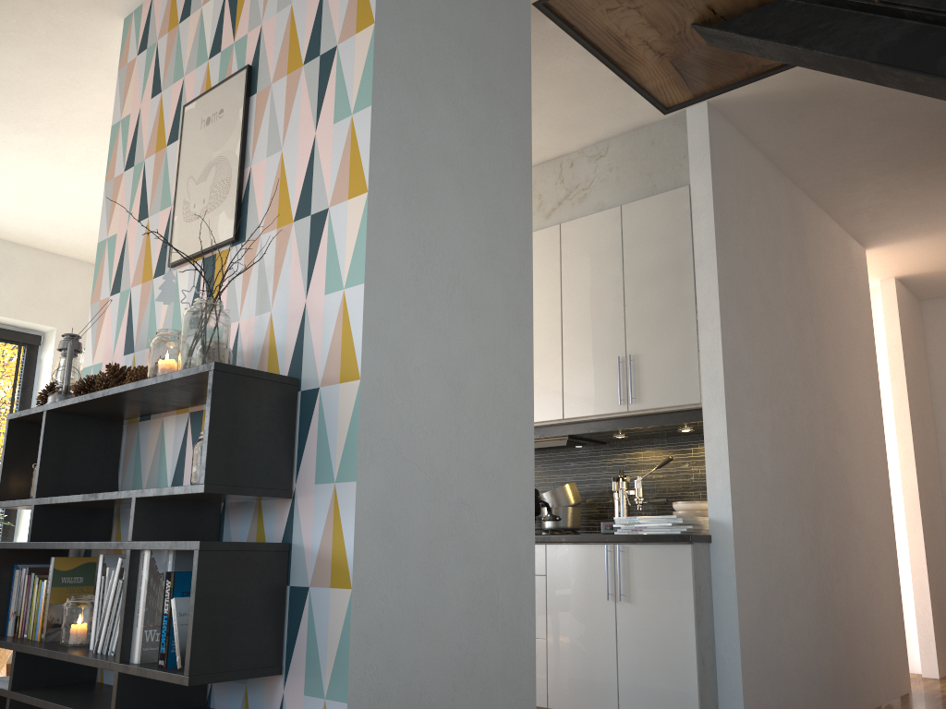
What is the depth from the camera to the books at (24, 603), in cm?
256.6
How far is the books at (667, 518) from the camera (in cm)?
353.5
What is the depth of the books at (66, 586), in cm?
240.2
